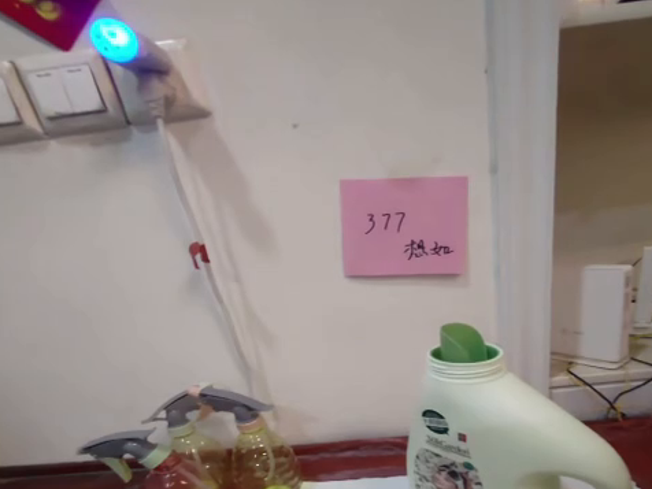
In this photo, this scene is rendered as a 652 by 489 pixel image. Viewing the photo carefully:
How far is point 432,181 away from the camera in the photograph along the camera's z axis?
498 mm

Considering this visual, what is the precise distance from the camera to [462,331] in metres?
0.312

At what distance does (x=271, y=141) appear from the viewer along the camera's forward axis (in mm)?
507

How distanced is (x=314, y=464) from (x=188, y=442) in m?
0.168

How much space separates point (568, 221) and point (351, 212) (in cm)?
51.5

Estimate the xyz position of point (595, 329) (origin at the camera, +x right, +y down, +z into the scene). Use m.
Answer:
(0.361, 0.146, 0.540)

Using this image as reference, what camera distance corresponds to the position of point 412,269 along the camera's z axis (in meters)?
0.506

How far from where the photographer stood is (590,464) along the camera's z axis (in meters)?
0.241

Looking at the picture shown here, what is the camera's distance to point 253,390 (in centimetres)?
53.9

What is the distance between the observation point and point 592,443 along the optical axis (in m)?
0.249

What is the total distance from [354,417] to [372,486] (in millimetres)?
135

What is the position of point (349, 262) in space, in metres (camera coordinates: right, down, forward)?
(0.027, 0.028, 0.513)

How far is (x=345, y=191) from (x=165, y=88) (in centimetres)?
20.5

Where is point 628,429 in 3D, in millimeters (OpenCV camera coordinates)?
(394, 308, 477)

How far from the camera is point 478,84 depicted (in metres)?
0.487

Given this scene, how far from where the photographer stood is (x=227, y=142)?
1.678 feet
